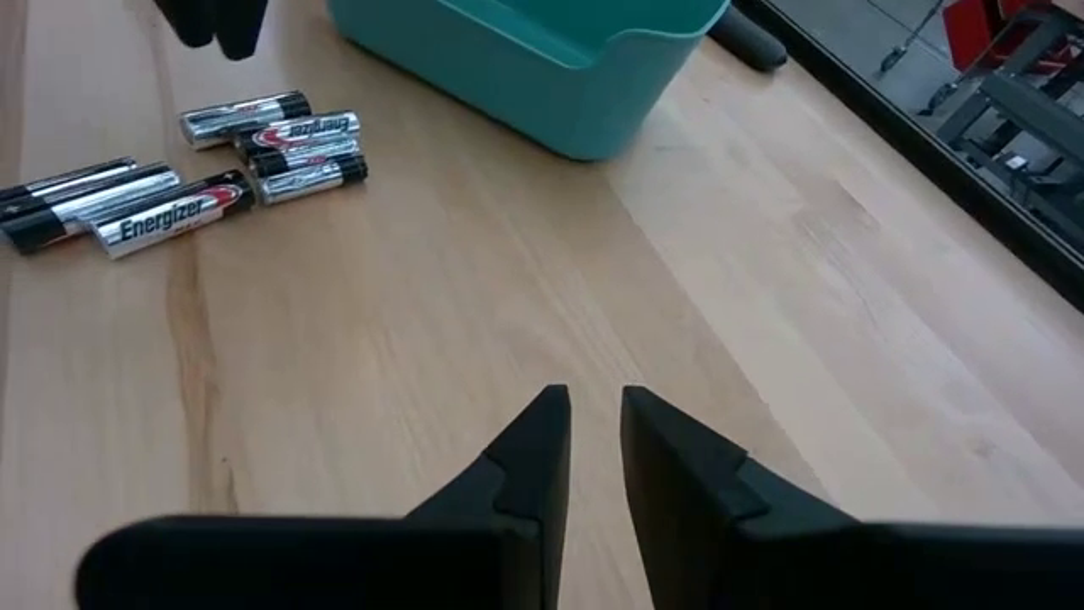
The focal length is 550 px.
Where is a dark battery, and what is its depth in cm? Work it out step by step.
Position in the image: (336, 126)
Endpoints: (237, 147), (357, 119)
Size in pixels = sqrt((357 - 237)^2 + (147 - 119)^2) = 123 px
True size: about 4.9 cm
Depth = focal length * true size / size in pixels = 550 * 4.9 / 123 = 21.9 cm
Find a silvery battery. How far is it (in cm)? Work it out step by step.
Position in the image: (344, 170)
Endpoints: (259, 193), (367, 164)
Size in pixels = sqrt((367 - 259)^2 + (193 - 164)^2) = 112 px
True size: about 4.4 cm
Depth = focal length * true size / size in pixels = 550 * 4.4 / 112 = 21.6 cm
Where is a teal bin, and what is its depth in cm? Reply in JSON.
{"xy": [563, 66], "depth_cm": 24.4}
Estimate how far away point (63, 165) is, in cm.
19.3
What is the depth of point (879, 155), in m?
0.427
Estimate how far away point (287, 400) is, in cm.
16.5
